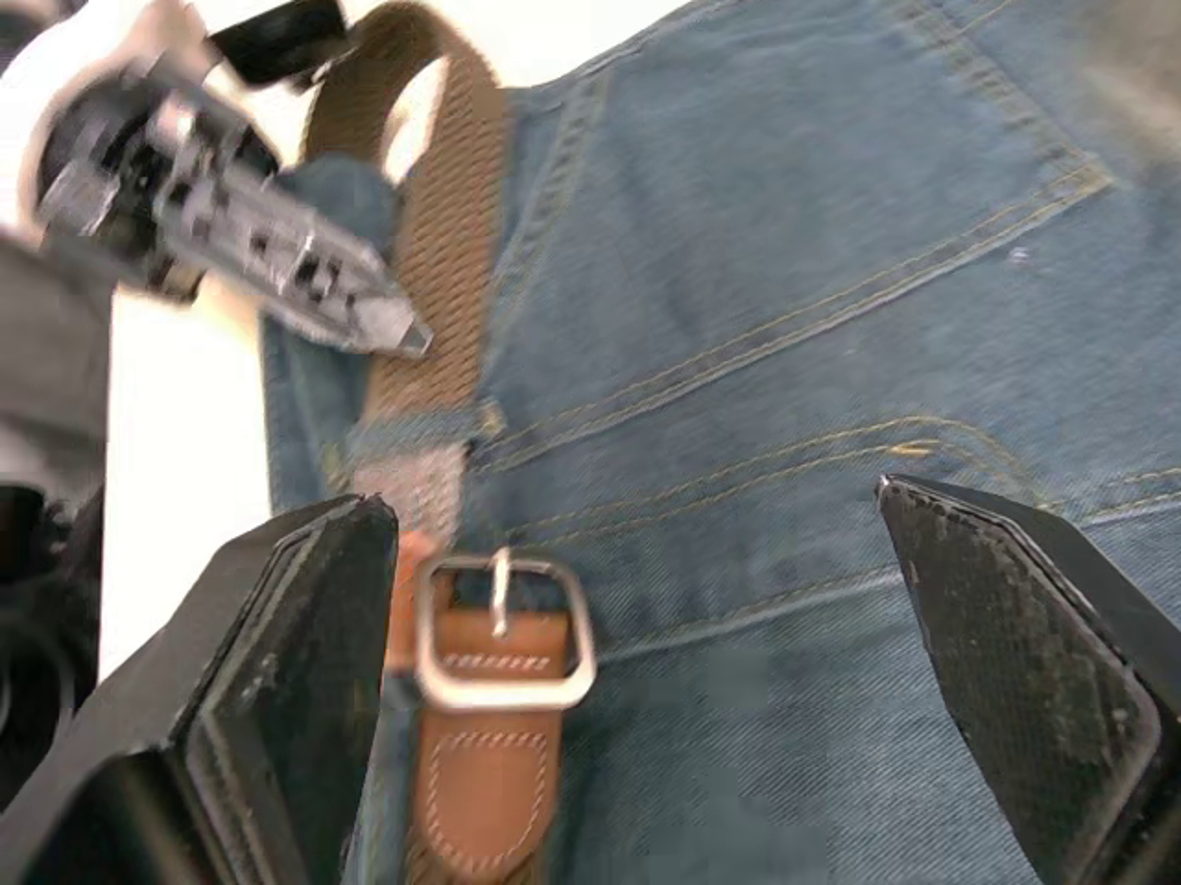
The silver buckle @ (449,692) measures four centimetres across.
In camera coordinates, the denim shorts @ (831,244) has a depth of twenty-four centimetres.
In camera coordinates, the woven brown belt @ (486,784) has a depth of seventeen centimetres.
